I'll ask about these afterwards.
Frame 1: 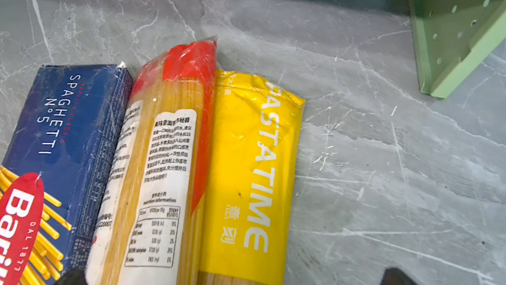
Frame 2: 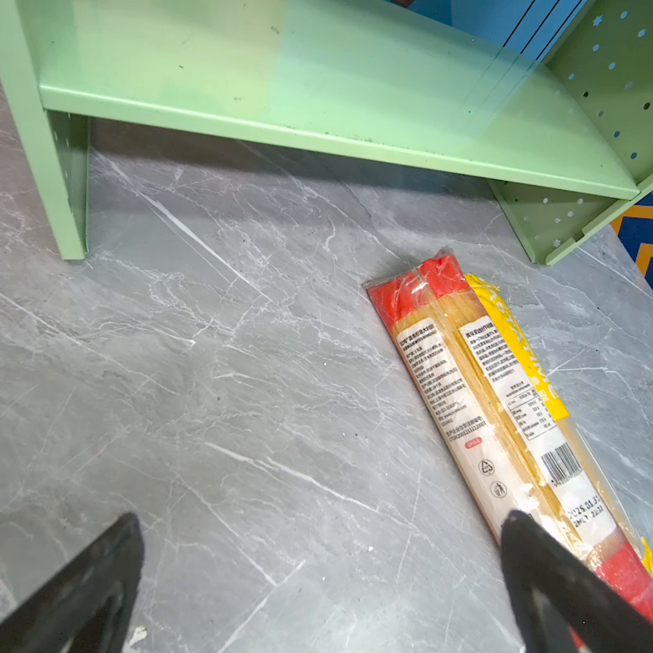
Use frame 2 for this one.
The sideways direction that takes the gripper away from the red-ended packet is left.
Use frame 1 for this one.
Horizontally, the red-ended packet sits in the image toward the left.
